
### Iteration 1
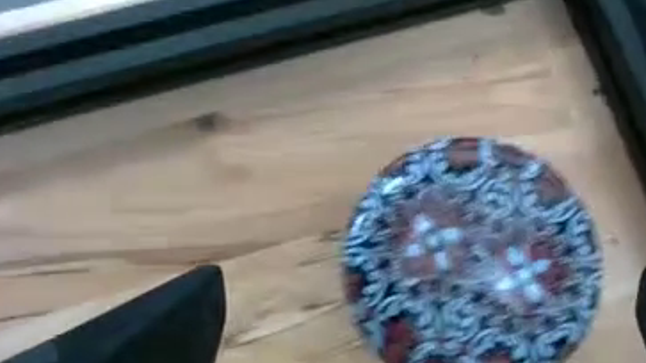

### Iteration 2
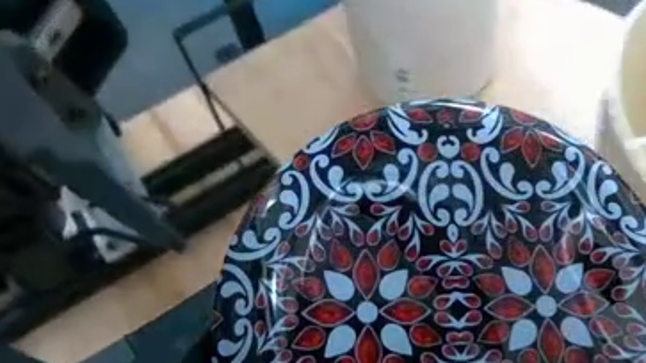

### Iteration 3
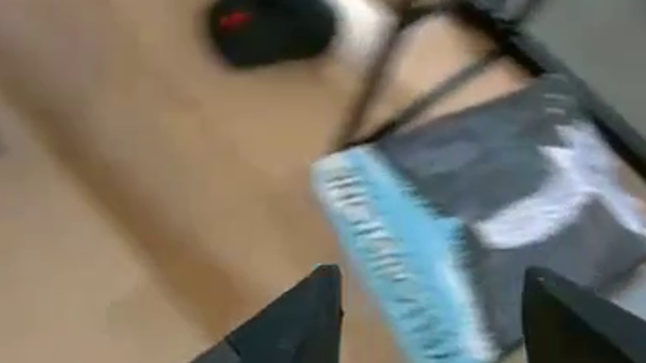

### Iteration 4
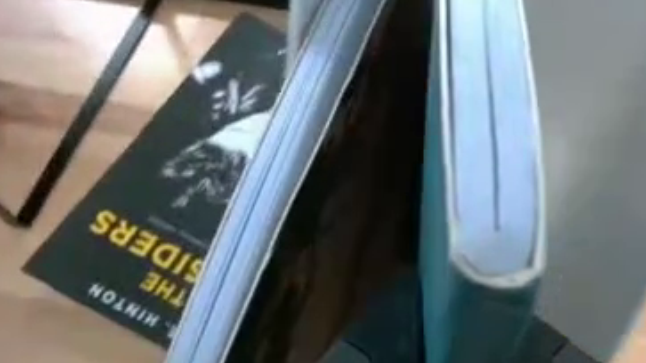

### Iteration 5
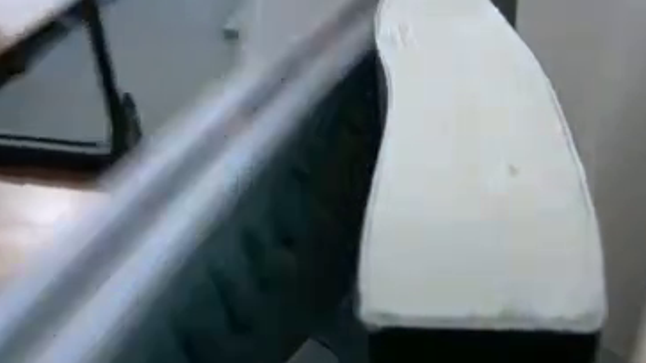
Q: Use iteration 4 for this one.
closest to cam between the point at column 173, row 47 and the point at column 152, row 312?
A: The point at column 152, row 312.
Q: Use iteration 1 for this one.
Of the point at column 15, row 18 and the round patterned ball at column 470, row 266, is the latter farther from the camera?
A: No.
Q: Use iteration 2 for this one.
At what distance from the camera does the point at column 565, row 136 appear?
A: 3.1 in, roughly.
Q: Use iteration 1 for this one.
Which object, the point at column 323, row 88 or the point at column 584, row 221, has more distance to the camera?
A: Probably the point at column 323, row 88.
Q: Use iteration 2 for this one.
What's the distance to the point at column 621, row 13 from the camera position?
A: 69.4 in from the camera.
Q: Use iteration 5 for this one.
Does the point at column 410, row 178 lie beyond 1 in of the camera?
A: Yes.
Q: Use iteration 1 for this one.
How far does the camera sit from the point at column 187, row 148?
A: 7.4 in, roughly.
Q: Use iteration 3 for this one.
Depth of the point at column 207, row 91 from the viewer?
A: 16.1 in.
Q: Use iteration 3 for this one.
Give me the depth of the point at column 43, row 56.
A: Approximately 15.7 in.
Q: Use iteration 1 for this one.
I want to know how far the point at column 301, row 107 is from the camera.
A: That's 7.4 in.
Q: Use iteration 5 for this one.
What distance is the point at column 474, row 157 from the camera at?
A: 2.6 in or so.
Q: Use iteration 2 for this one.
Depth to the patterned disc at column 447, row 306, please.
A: 2.8 in, roughly.
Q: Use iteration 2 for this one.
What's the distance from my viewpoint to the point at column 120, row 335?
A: It's roughly 16.6 in from the lens.
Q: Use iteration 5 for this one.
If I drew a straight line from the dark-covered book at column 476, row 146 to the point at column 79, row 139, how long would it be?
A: Looks like 17.4 in.
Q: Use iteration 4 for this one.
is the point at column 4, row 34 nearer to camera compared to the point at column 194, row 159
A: No.
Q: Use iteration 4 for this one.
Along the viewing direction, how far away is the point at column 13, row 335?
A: The depth is 12.8 in.
